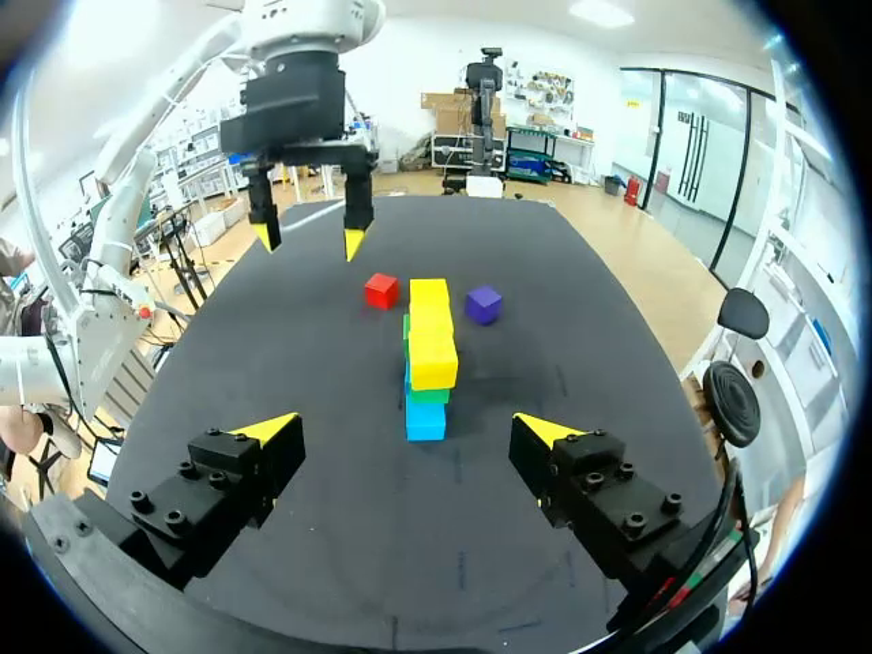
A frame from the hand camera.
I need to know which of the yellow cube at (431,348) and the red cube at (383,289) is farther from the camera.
the red cube
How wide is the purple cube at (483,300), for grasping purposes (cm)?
~4.1 centimetres
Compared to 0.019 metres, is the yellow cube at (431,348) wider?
yes
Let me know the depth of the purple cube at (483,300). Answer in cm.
~32.1 centimetres
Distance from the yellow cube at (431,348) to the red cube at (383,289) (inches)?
~6.5 inches
